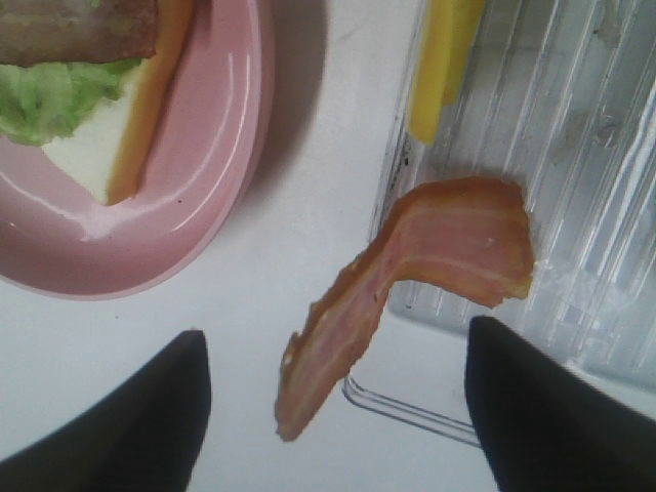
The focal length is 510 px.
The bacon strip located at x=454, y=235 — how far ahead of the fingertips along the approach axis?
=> about 7.6 cm
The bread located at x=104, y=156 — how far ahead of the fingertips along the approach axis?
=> about 10.5 cm
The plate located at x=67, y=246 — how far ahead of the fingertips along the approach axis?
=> about 12.7 cm
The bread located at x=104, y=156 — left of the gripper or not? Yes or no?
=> yes
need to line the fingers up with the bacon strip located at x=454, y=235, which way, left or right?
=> right
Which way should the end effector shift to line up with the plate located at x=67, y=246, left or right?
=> left
